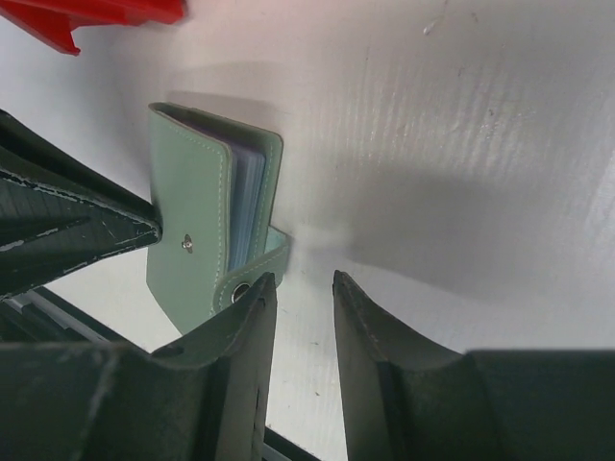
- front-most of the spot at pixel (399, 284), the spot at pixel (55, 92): The spot at pixel (399, 284).
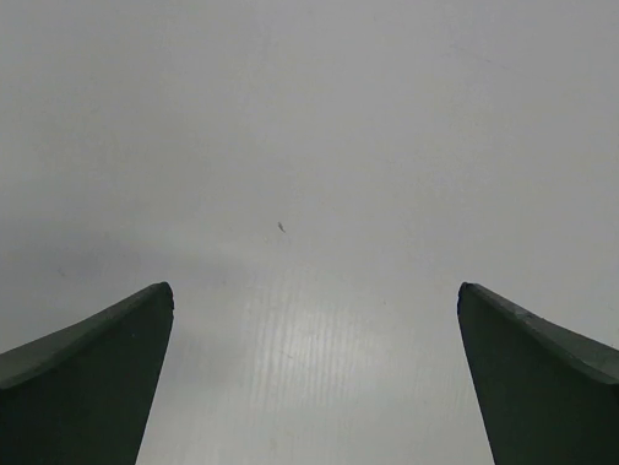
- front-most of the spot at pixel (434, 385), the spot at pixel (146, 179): The spot at pixel (146, 179).
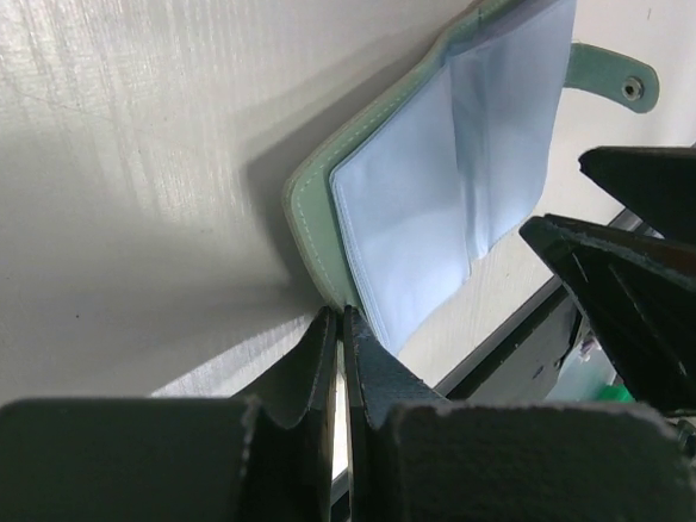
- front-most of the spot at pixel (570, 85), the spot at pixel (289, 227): The spot at pixel (289, 227).
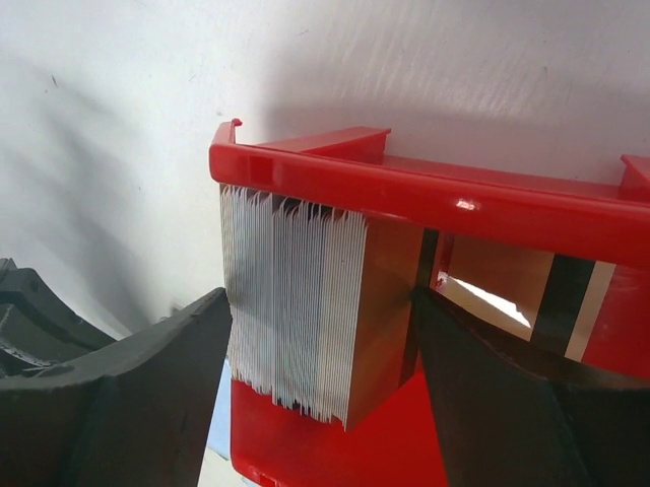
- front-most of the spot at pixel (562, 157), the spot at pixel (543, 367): The spot at pixel (543, 367).
